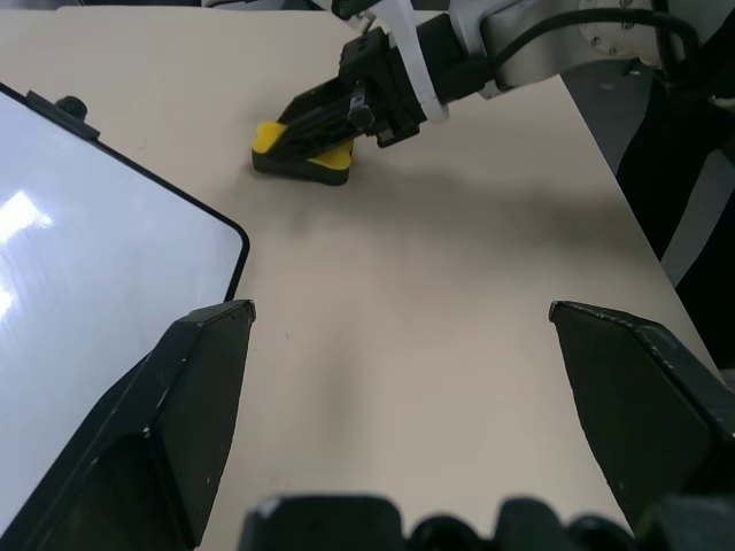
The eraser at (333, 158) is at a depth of 12.3 in.
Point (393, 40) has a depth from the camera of 10.1 in.
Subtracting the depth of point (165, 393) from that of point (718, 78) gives 6.8 in.
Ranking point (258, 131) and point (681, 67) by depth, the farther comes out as point (258, 131).
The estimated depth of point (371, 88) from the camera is 10.6 in.
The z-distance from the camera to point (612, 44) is 9.6 in.
